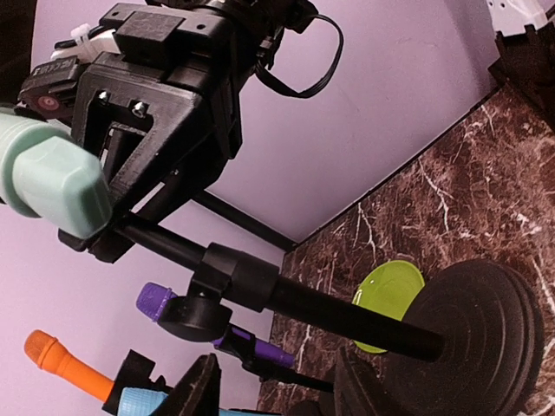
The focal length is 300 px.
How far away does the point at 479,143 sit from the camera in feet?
1.320

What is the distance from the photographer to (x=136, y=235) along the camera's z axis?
11.8cm

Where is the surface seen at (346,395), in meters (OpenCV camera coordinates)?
(0.023, 0.056, 0.075)

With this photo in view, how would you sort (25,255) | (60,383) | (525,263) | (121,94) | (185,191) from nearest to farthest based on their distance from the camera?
(121,94), (185,191), (525,263), (60,383), (25,255)

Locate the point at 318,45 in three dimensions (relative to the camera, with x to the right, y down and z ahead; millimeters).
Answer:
(91, -307, 497)

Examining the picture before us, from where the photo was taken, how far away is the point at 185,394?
2.54 inches

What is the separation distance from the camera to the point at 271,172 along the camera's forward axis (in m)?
0.741

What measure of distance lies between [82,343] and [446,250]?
0.669 metres

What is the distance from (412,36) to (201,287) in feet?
1.841

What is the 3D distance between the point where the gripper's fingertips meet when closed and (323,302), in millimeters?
36

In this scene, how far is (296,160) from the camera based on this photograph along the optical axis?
0.703 metres

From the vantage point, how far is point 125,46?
0.328 ft

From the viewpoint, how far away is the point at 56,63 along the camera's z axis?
13.1cm

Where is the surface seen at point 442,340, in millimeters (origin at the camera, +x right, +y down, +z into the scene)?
(96, 73, 135)

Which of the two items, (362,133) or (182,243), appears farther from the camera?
(362,133)

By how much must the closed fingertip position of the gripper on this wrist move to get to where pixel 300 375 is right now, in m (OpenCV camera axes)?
(0.039, 0.174, 0.270)

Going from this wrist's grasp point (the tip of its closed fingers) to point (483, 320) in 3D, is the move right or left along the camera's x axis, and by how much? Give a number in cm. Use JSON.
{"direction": "right", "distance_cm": 11.0}

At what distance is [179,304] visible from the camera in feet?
0.337

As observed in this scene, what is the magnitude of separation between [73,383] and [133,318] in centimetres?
30.2

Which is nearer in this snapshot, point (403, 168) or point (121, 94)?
point (121, 94)

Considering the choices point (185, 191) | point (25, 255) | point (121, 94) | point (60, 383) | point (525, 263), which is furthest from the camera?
point (25, 255)

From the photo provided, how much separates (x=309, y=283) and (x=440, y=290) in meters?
0.520

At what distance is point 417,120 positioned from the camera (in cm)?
56.1

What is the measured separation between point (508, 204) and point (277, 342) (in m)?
0.547

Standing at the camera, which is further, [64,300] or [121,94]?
[64,300]

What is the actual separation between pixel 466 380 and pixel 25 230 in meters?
0.753

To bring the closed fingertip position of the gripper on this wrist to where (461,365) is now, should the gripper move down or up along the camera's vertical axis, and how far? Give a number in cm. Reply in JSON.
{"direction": "down", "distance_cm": 2.8}
